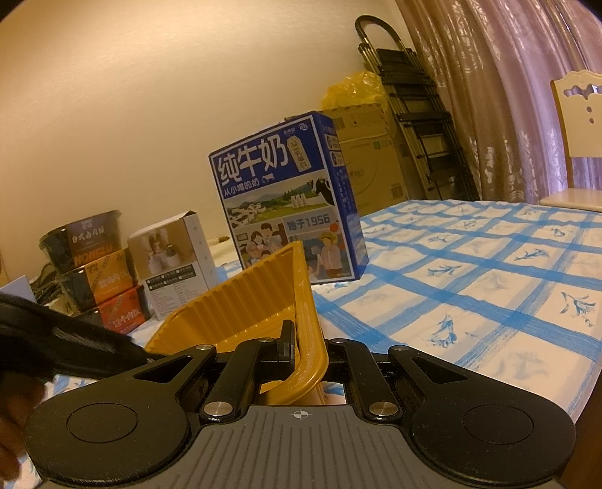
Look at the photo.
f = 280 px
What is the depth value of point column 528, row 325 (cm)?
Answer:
19.8 centimetres.
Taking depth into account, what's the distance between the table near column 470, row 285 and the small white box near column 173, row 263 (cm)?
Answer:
Around 50.1 centimetres.
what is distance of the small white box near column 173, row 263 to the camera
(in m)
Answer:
Its depth is about 0.504 metres.
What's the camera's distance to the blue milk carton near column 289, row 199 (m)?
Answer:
Looks like 0.457 metres.
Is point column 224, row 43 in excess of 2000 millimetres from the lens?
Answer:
no
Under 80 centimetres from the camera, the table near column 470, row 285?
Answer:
yes
